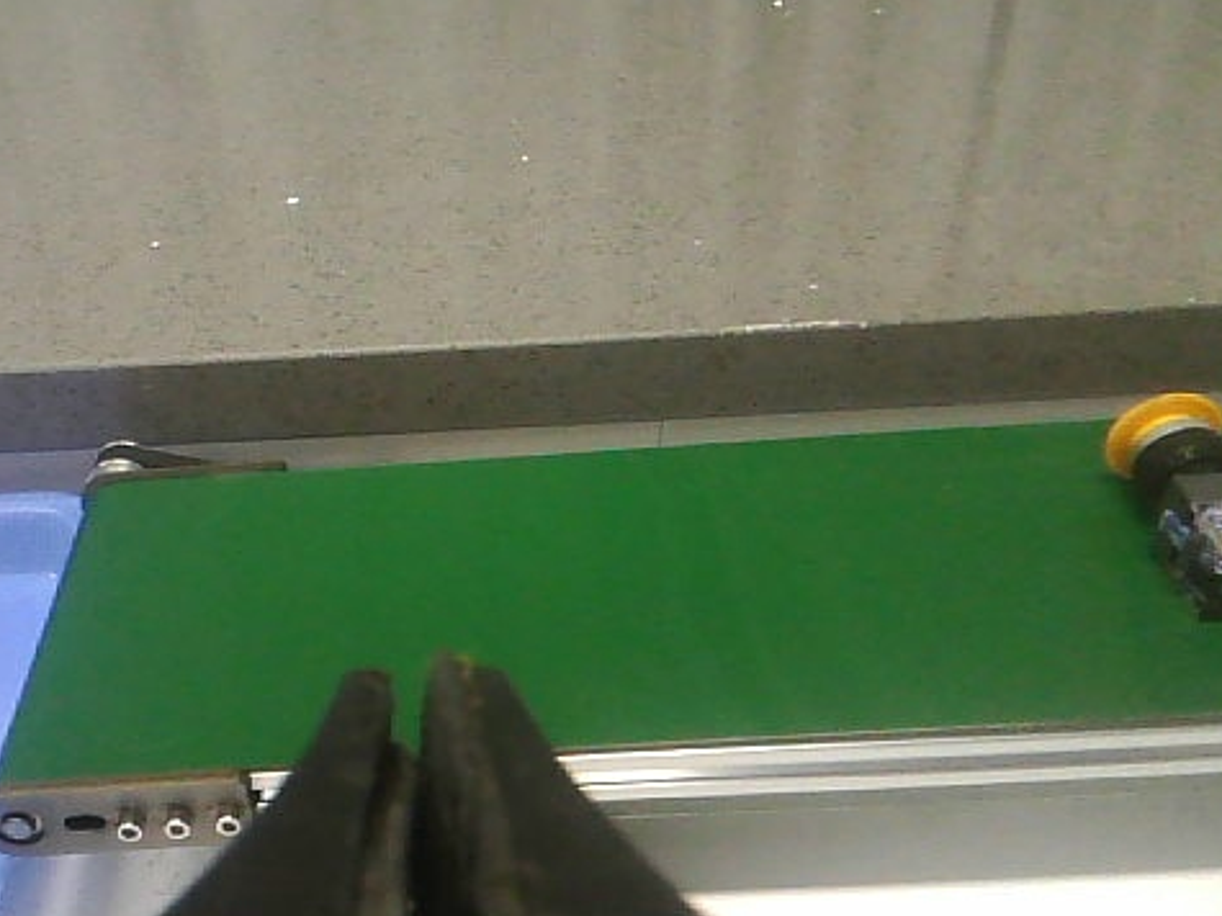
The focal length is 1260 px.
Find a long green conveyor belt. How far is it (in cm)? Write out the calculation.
Location: (917, 580)
Opposite edges: (46, 630), (1159, 569)
Size in pixels = sqrt((1159 - 46)**2 + (630 - 569)**2) = 1115 px
True size ~ 36.9 cm
Depth = focal length * true size / size in pixels = 1260 * 36.9 / 1115 = 41.7 cm
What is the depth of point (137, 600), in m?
0.436
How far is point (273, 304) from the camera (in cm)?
55.3
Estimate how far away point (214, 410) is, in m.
0.532
